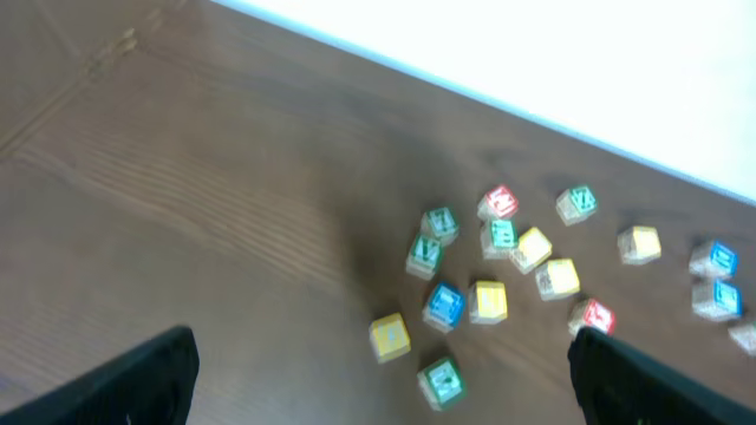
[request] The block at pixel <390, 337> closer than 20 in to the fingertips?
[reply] yes
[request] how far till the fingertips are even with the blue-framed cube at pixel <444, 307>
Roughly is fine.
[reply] roughly 9 in
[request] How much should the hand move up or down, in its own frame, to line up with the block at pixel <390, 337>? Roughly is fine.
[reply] down: 8 in
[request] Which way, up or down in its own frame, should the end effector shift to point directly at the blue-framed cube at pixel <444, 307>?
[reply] down
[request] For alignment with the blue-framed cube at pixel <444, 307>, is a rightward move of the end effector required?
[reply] yes
